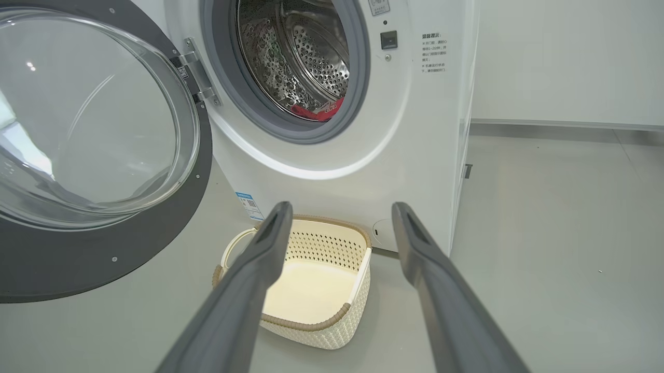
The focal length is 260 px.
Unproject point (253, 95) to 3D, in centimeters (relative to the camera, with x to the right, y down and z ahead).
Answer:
(-16.7, -23.7, 54.9)

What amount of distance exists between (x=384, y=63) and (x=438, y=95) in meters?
0.089

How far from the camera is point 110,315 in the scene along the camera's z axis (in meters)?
0.666

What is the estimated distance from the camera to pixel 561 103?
754 mm

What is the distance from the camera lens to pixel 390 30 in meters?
0.334

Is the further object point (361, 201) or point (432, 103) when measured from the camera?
point (361, 201)

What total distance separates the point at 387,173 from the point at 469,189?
42.9 centimetres

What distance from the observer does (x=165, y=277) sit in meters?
0.744

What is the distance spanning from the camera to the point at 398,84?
1.209ft

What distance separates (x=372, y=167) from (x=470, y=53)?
216mm

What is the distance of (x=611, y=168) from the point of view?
0.699m

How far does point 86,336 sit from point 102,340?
0.063 meters

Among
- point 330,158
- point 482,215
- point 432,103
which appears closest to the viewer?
point 432,103

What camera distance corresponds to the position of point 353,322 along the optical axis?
0.452 meters

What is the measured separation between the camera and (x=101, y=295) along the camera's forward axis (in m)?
0.735

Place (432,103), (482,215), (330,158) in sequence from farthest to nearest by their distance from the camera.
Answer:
(482,215) → (330,158) → (432,103)

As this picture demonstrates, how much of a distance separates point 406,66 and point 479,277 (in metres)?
0.449

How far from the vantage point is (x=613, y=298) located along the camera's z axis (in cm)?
44.7

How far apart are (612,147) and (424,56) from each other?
88.5 cm

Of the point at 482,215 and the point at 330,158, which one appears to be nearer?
the point at 330,158

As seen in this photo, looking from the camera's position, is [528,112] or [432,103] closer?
[432,103]

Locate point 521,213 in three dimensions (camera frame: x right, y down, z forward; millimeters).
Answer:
(489, 19, 652)

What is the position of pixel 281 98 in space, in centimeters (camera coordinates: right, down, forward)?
(-11.6, -24.9, 59.2)
